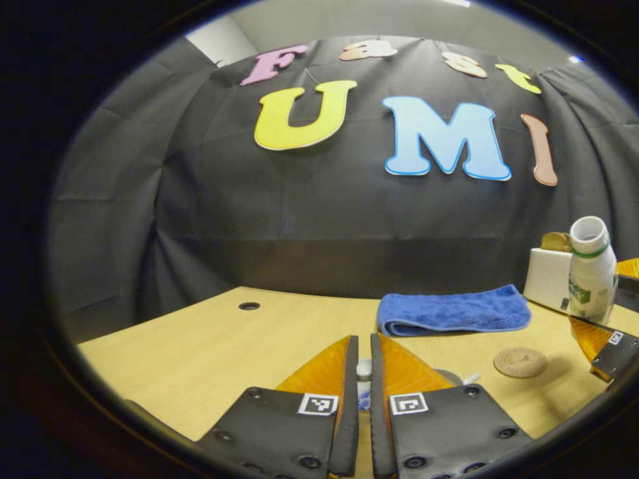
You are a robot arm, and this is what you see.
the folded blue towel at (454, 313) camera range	36 centimetres
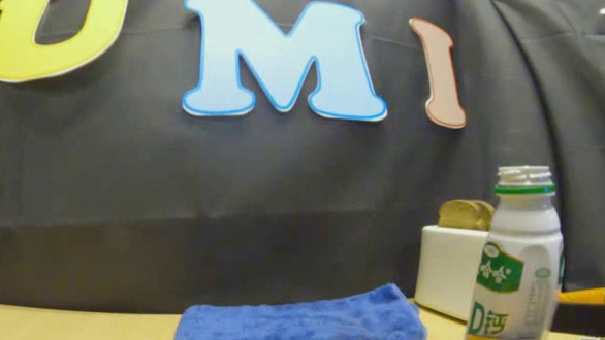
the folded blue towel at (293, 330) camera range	40 centimetres
